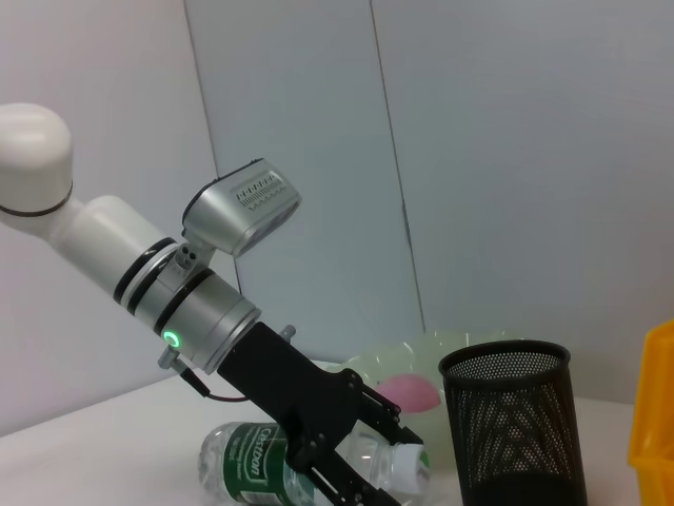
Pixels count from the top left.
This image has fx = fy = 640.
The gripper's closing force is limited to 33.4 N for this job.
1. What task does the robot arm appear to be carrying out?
It appears to be grasping a plastic bottle that is lying on its side.
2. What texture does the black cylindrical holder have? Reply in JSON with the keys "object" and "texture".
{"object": "black cylindrical holder", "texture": "mesh"}
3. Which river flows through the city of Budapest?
The Danube flows through Budapest.
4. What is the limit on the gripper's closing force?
33.4 N
5. In this picture, how far from the camera is the white cap @ 407,462?
17.1 inches.
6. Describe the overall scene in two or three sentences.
A white and silver robot arm with a black gripper reaches down to a clear bottle with a green label on a white table. Nearby are a black mesh holder, a pale translucent bowl with something pink by it, and part of a yellow-orange object at the right edge. Plain light-coloured panels stand behind the table.
